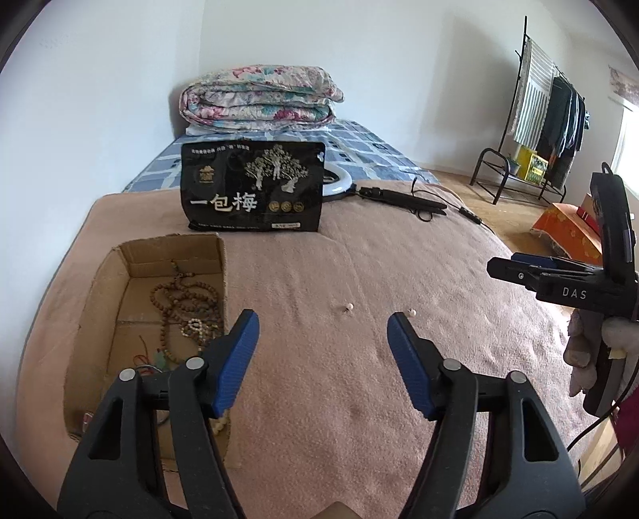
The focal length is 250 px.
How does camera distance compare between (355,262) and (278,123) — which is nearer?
(355,262)

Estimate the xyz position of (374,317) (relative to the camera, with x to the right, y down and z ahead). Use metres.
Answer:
(0.068, 0.084, 0.299)

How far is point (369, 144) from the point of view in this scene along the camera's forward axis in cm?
102.3

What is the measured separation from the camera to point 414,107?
4.941 ft

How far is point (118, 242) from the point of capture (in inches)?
13.39

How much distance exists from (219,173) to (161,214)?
0.585 ft

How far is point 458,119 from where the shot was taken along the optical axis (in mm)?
1591

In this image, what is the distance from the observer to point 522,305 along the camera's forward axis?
13.01 inches

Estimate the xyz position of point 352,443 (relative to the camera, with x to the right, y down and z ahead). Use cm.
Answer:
(3.0, 18.0, 17.8)

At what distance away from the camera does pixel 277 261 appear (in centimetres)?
35.9

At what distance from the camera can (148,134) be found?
64.8 centimetres

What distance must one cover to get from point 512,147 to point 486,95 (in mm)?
510

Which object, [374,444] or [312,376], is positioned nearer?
[374,444]

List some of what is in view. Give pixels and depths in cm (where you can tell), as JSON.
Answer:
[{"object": "open cardboard box", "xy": [176, 250], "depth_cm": 28.6}, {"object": "black snack bag", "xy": [254, 188], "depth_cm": 37.6}, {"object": "folded floral quilt", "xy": [260, 100], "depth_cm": 92.3}, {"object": "tan blanket", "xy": [360, 248], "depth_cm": 40.6}, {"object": "clothes rack", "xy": [547, 104]}]

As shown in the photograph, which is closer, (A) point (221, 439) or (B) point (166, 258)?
(A) point (221, 439)

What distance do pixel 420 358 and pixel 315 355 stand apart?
193 millimetres

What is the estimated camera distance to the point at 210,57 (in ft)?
3.354

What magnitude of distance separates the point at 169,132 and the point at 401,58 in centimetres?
151.3
